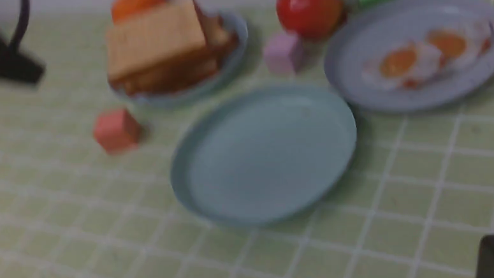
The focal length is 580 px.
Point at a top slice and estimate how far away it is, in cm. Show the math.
Position in the image: (157, 37)
Edges: (108, 54), (201, 21)
Span in pixels = sqrt((201 - 108)^2 + (54 - 21)^2) = 99 px
Actual span: about 11.4 cm
Depth = focal length * actual span / span in pixels = 580 * 11.4 / 99 = 66.8 cm
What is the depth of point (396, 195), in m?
0.486
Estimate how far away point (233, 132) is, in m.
0.603
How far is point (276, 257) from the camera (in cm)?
48.1
